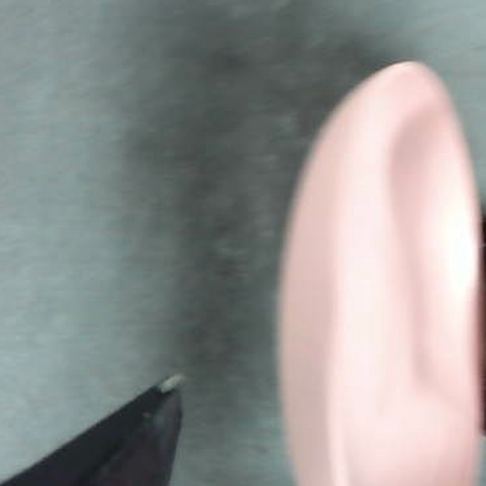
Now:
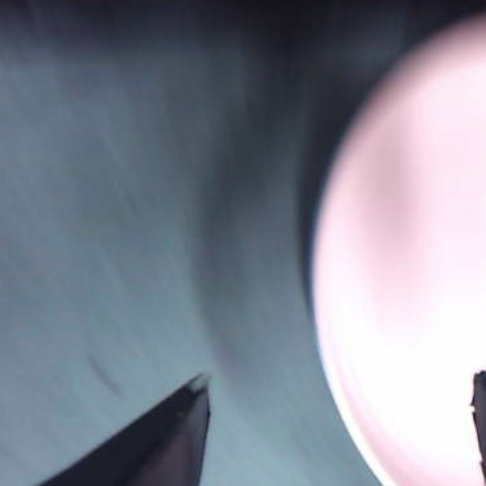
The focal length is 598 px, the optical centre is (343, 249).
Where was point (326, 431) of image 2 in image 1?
out of view
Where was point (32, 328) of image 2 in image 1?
out of view
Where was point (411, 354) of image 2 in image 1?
out of view
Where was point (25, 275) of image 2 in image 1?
out of view
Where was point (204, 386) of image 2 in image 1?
on the gripper
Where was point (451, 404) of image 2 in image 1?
out of view
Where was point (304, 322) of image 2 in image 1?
out of view
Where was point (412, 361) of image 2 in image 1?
out of view
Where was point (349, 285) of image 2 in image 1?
out of view
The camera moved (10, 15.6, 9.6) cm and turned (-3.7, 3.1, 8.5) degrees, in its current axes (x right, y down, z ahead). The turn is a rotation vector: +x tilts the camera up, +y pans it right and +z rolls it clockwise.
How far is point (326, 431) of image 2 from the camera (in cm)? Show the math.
Match in image 1: out of view, so can't triangulate
Estimated depth ≈ 24.1 cm
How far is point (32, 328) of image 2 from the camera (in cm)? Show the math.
Match in image 1: out of view, so can't triangulate
Estimated depth ≈ 21.5 cm
